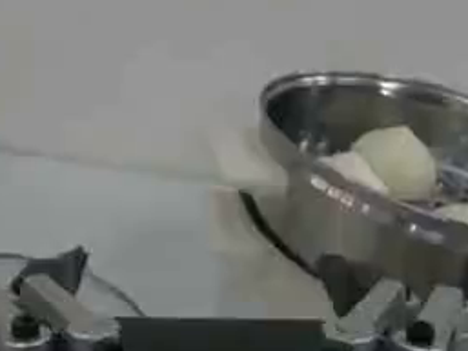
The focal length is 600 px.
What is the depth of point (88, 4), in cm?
70.8
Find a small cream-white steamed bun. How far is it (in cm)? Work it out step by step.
Pixel: (396, 155)
Edge pixels: (375, 131), (429, 195)
Size in the image = √((429 − 375)² + (195 − 131)²) = 84 px
Real size ≈ 6.8 cm
Depth = focal length × real size / size in the image = 600 × 6.8 / 84 = 48.6 cm
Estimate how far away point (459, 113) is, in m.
0.552
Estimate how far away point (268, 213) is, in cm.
42.1
